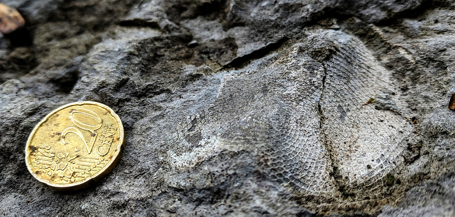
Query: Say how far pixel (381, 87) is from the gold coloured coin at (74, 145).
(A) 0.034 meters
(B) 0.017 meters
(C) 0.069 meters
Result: (C)
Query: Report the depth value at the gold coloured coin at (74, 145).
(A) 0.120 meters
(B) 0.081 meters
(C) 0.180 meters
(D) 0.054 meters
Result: (B)
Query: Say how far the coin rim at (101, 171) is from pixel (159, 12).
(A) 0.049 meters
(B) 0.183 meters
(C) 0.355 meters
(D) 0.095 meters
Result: (A)
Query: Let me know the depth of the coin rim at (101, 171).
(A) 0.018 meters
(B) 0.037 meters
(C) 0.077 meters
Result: (C)
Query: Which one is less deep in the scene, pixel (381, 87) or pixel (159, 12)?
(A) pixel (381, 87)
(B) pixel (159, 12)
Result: (A)
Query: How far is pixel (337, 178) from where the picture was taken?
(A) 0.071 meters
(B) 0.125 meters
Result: (A)
